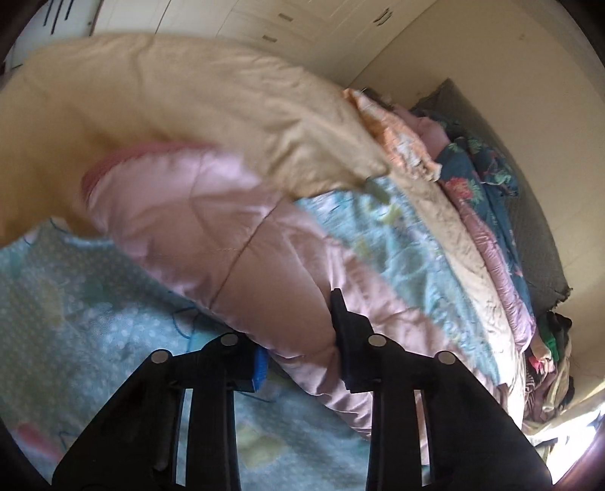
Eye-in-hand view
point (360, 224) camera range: 0.294 meters
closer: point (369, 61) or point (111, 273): Point (111, 273)
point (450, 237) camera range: 0.627 meters
